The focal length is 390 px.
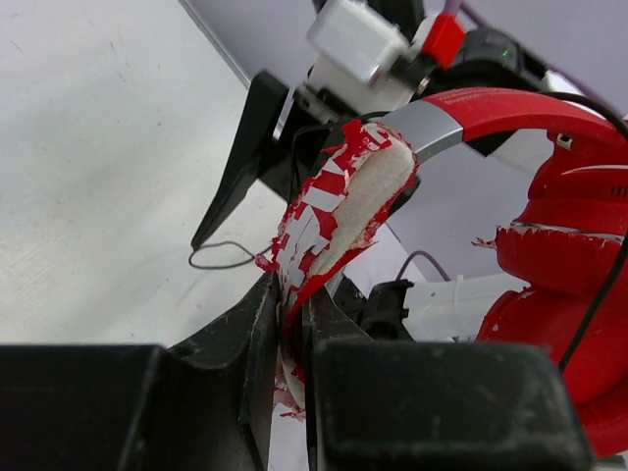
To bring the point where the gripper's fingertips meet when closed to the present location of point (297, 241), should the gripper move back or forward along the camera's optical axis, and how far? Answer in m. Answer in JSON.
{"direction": "back", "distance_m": 0.031}

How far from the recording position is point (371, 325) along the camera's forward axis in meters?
0.49

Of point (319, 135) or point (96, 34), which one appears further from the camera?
point (96, 34)

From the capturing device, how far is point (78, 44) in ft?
1.45

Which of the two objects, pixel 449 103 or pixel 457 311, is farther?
pixel 457 311

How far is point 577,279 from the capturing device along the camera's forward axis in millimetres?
160

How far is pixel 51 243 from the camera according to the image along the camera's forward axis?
0.36 metres

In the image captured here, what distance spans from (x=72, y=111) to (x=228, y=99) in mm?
234

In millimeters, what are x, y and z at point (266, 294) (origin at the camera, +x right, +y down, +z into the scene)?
(-12, 17, 119)

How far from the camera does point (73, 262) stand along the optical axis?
366 mm

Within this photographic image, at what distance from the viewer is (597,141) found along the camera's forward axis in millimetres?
137

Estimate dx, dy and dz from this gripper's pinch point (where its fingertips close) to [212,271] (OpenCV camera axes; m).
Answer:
(-0.110, 0.023, 0.324)

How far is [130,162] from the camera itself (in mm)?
440

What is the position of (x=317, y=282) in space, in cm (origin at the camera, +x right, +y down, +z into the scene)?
(0.3, 1.3, 11.3)

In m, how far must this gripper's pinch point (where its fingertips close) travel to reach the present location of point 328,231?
0.05

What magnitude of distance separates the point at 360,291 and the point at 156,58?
459 mm

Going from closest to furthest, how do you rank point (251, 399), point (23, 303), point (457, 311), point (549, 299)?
point (251, 399) → point (549, 299) → point (23, 303) → point (457, 311)

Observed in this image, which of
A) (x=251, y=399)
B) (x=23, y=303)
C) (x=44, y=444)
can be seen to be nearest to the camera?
(x=44, y=444)

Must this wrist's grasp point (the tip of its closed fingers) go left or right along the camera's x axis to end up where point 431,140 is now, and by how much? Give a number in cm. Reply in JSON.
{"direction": "right", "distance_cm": 3.7}

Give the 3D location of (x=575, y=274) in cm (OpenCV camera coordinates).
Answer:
(11.3, 1.5, 16.0)

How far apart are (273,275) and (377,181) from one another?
0.06 metres

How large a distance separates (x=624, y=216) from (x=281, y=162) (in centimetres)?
19.6

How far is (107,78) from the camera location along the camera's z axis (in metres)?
0.45

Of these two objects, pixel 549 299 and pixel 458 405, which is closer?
pixel 458 405

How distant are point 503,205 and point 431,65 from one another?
0.56 meters

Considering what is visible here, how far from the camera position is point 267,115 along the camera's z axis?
23.0cm

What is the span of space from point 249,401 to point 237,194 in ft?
0.67
